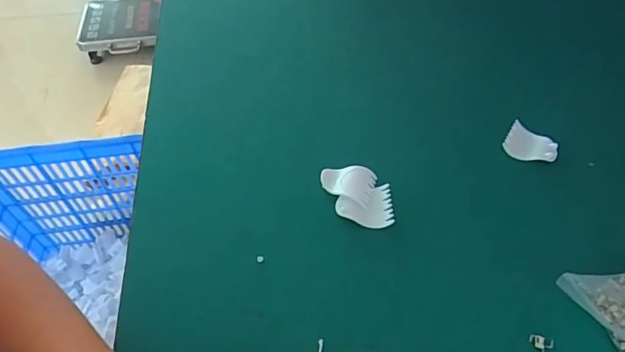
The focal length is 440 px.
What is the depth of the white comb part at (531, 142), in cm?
42.5
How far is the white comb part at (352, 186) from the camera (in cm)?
38.7
